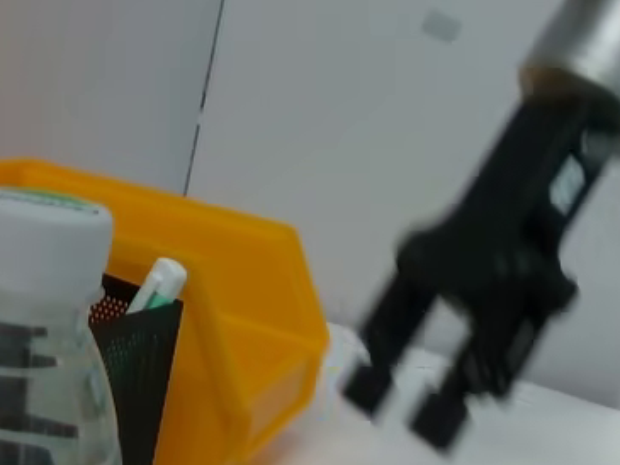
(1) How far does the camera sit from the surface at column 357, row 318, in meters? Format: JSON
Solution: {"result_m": 0.906}
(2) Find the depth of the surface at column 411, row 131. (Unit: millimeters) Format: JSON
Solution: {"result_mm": 871}
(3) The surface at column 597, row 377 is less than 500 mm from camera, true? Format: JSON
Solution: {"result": false}
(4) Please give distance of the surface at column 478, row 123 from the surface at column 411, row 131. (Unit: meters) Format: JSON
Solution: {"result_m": 0.056}
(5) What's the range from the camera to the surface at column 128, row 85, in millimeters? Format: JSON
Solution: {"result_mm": 792}
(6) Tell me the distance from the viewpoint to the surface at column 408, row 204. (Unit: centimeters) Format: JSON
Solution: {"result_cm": 88.0}
